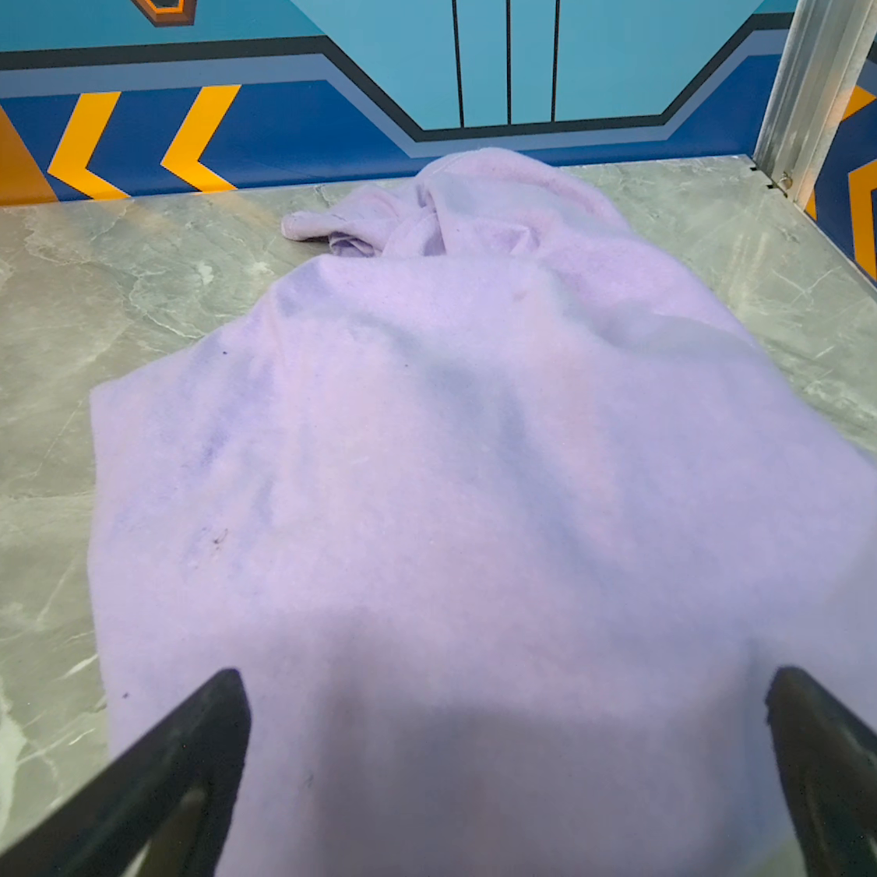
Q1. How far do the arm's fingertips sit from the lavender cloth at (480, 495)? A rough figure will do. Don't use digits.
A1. forty-two millimetres

